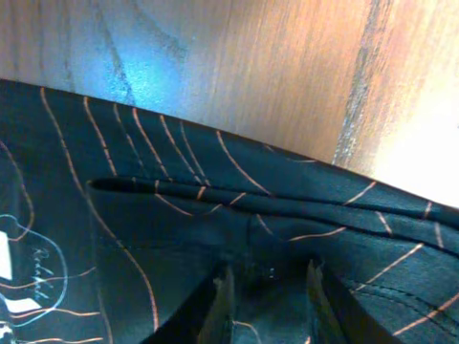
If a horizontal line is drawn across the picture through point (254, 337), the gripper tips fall above it.
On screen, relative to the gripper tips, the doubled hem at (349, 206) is higher.
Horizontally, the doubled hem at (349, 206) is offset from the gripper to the right.
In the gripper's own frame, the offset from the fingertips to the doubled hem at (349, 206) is 23 mm right, 24 mm up and 5 mm forward.
